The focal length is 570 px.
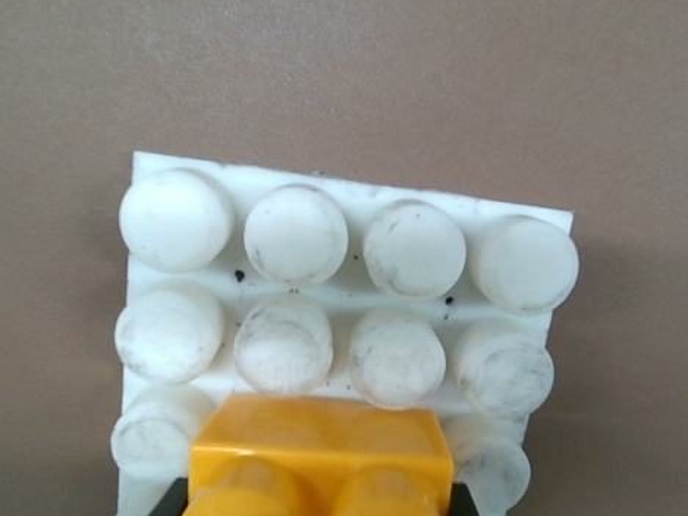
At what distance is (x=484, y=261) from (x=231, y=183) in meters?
0.077

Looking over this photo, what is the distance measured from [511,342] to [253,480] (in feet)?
0.283

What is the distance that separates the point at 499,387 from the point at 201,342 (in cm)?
8.8

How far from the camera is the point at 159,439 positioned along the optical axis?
0.163 m

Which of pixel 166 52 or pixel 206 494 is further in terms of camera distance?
pixel 166 52

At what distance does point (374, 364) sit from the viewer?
6.48 inches

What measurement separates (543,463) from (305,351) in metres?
0.099

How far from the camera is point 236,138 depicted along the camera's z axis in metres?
0.170

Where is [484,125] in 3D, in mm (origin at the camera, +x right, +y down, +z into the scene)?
(42, -40, 172)

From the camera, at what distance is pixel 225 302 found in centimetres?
17.4

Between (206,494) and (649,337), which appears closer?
(206,494)

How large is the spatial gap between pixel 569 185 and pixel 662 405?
85 mm

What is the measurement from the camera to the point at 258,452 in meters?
0.135

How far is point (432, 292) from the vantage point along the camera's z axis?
162mm

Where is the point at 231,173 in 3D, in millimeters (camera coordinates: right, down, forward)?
(-33, -24, 167)

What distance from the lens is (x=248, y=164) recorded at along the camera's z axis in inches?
6.69

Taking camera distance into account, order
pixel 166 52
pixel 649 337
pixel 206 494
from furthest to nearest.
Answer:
pixel 649 337 > pixel 166 52 > pixel 206 494

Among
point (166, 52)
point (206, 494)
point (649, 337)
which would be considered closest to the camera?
point (206, 494)

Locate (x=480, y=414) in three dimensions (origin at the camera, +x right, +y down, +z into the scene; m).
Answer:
(0.043, 0.050, 0.177)

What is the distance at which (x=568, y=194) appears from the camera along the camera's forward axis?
0.582 feet

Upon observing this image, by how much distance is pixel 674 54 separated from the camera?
0.170 metres

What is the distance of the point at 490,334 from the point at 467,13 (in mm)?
94
